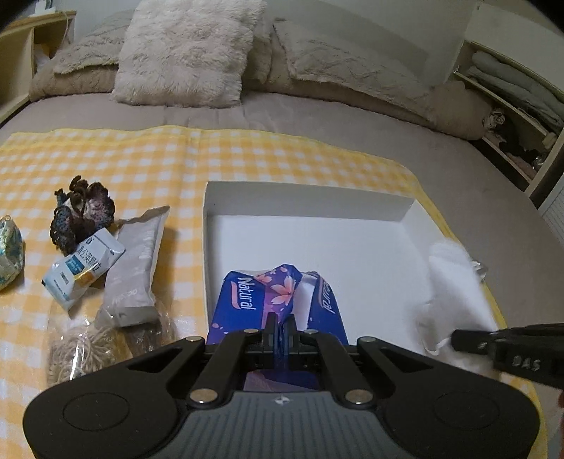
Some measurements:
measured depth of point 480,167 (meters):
0.841
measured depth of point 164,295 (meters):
0.234
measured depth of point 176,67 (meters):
0.463
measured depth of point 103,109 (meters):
0.463
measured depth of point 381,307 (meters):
0.280
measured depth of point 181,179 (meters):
0.354
